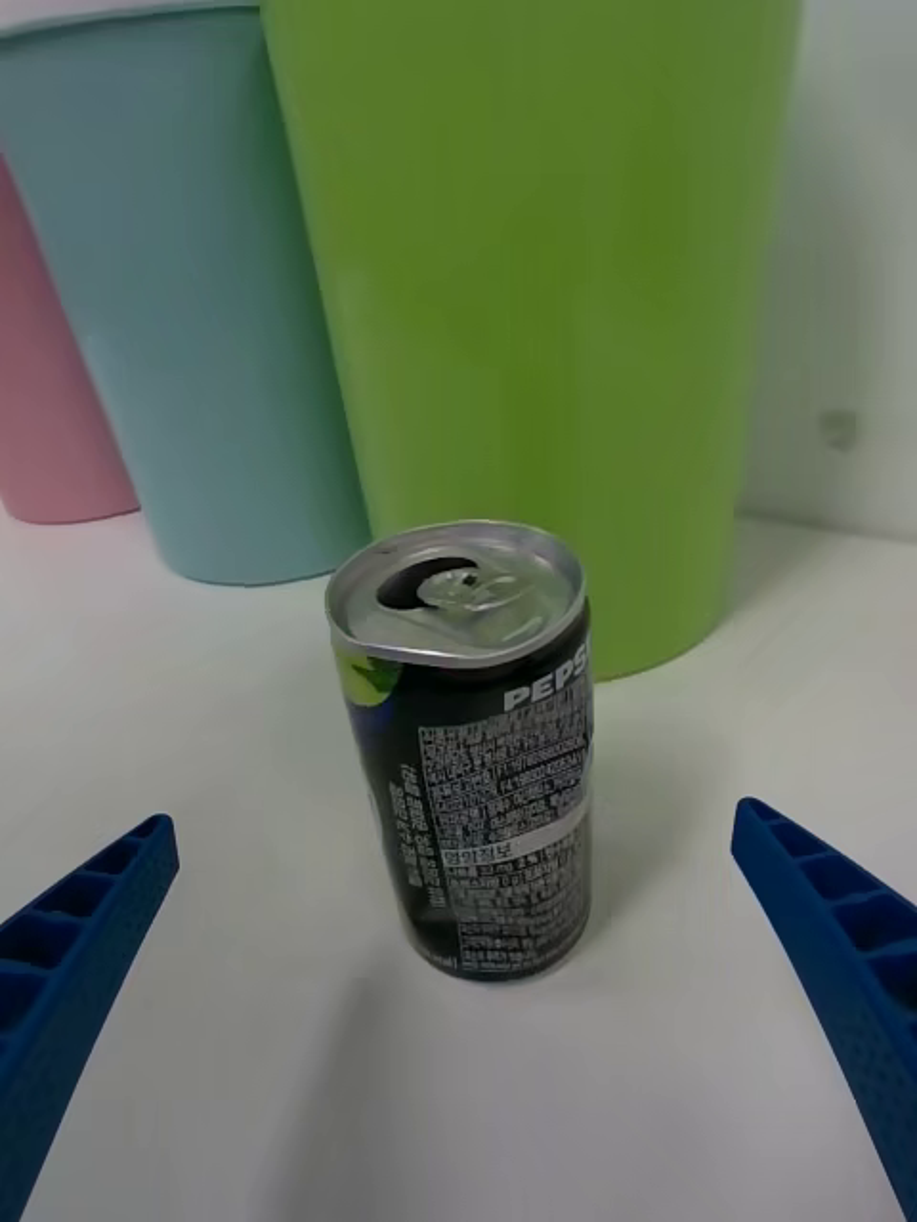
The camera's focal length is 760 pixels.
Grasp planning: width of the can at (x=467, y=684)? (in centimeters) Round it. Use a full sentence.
The true width of the can at (x=467, y=684) is 5 centimeters.
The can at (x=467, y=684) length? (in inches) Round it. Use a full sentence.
Tip to tip, the can at (x=467, y=684) measures about 4 inches.
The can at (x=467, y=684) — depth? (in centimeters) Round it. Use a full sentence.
In camera coordinates, the can at (x=467, y=684) has a depth of 13 centimeters.
